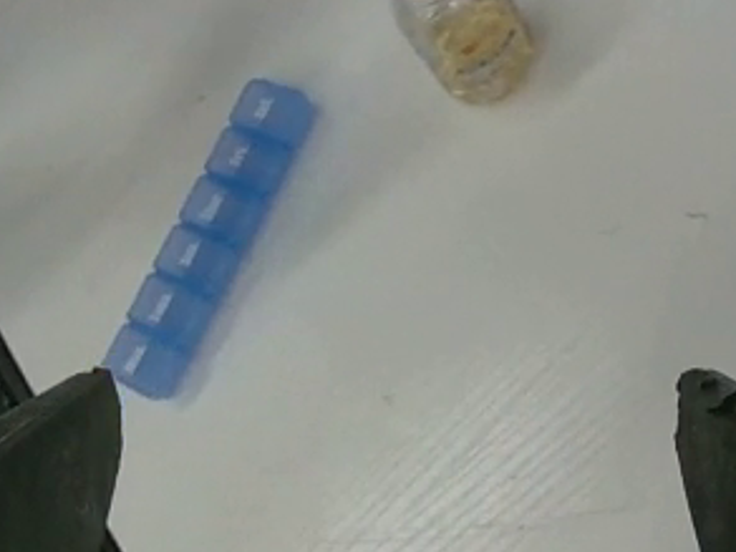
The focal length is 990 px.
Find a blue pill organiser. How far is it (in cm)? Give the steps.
Pixel: (175, 306)
Edge pixels: (134, 387), (288, 87)
Span in the image = sqrt((288 - 134)^2 + (387 - 87)^2) = 337 px
Physical span ≈ 16.9 cm
Depth = focal length * physical span / span in the image = 990 * 16.9 / 337 = 49.6 cm
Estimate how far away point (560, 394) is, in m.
0.42
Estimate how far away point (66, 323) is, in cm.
54.0
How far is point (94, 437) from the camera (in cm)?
13.6
